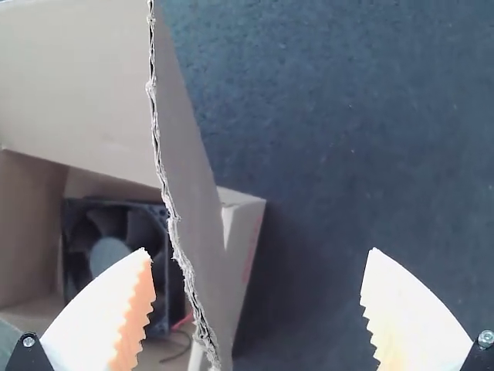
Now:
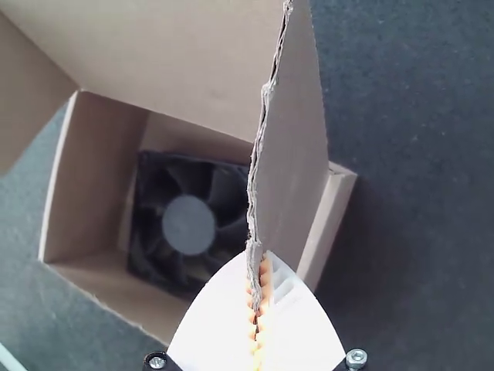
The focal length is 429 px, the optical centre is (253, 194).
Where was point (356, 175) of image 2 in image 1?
[265, 201]
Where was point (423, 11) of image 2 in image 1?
[326, 29]
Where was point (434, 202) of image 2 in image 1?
[350, 219]
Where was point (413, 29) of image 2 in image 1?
[316, 49]
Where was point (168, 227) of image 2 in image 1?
[95, 269]
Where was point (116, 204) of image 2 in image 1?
[47, 250]
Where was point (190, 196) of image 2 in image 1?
[110, 238]
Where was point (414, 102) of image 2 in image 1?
[320, 123]
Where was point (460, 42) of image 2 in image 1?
[367, 56]
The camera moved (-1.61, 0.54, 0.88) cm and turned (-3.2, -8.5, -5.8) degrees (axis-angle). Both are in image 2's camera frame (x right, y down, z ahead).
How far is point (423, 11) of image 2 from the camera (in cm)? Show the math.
In image 1: (326, 29)
Lens distortion: too large to triangulate
Depth by eye ≈ 25.8 cm
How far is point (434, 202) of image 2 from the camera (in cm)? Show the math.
In image 1: (350, 219)
Lens distortion: too large to triangulate
Depth by eye ≈ 26.2 cm
